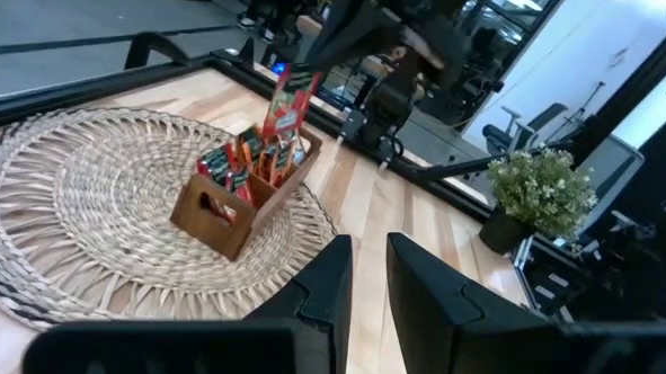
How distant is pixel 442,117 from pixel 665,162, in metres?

2.321 metres

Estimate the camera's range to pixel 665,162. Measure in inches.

91.1 inches

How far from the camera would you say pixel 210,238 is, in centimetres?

36.7 centimetres

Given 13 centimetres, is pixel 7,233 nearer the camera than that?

no

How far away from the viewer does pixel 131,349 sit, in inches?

1.4 inches

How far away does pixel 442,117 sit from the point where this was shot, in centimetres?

436.9 centimetres

